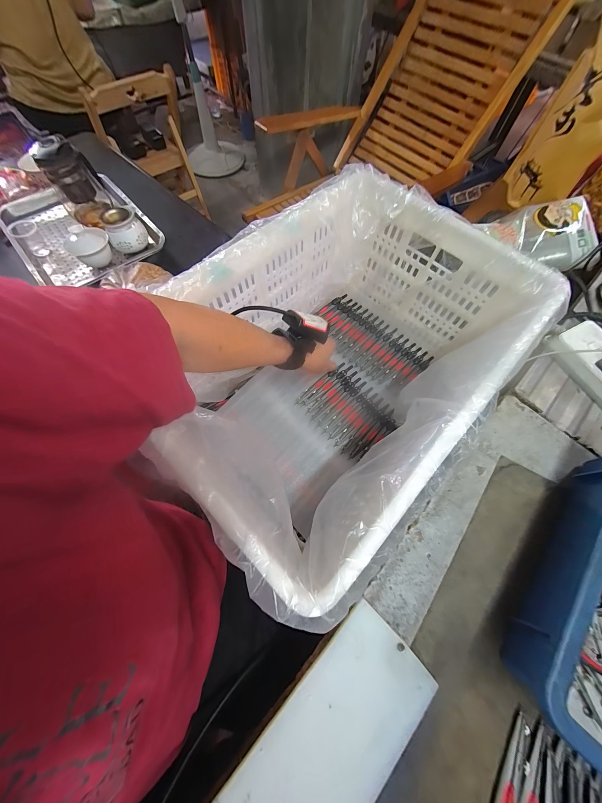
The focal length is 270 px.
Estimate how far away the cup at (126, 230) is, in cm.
57.4
